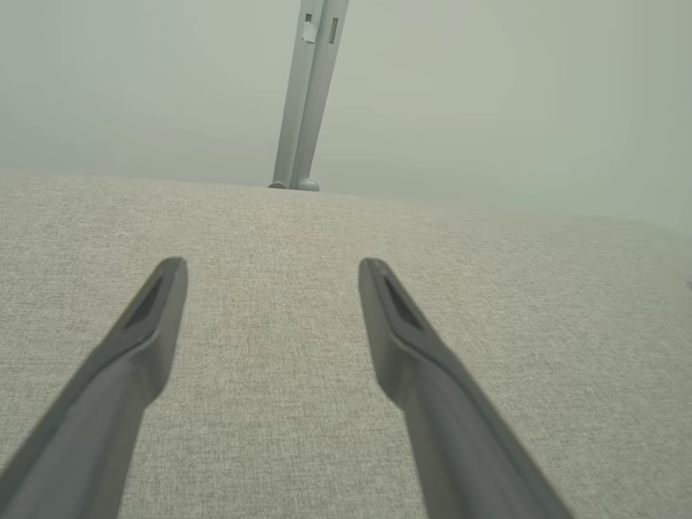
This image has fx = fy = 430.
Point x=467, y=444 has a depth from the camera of 6.8 centimetres.
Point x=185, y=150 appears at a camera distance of 66.4 centimetres.
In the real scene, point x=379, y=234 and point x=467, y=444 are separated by 32.0 centimetres, point to point.
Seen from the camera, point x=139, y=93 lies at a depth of 59.4 centimetres.
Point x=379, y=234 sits 38.4 centimetres from the camera.
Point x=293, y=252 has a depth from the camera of 32.2 centimetres.
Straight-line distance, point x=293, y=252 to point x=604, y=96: 77.0 centimetres.
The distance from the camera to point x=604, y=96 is 84.3 centimetres.
